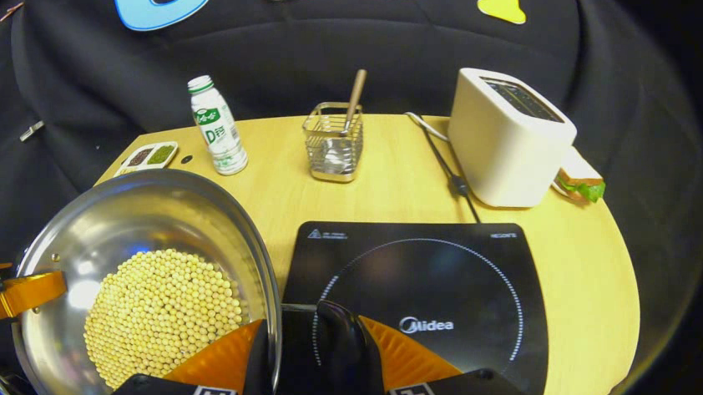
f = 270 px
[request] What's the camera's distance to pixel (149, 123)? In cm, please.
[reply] 62.7 cm
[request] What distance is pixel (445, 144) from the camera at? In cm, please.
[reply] 50.5 cm
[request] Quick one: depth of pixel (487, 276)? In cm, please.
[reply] 24.6 cm
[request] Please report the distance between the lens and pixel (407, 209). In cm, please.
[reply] 38.7 cm
